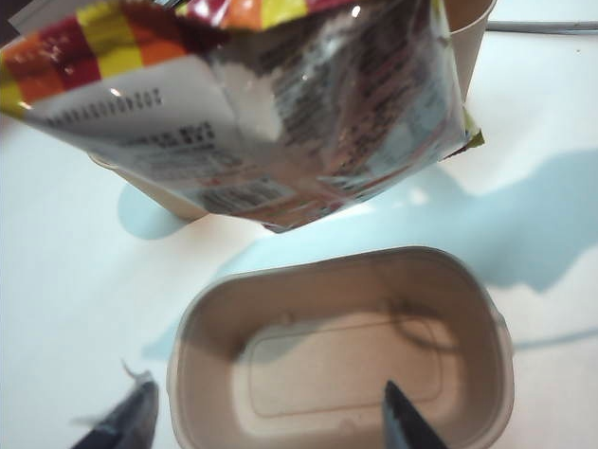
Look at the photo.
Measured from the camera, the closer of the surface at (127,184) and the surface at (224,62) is the surface at (224,62).
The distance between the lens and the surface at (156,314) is 0.332 meters.
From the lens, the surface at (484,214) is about 0.304 meters away.
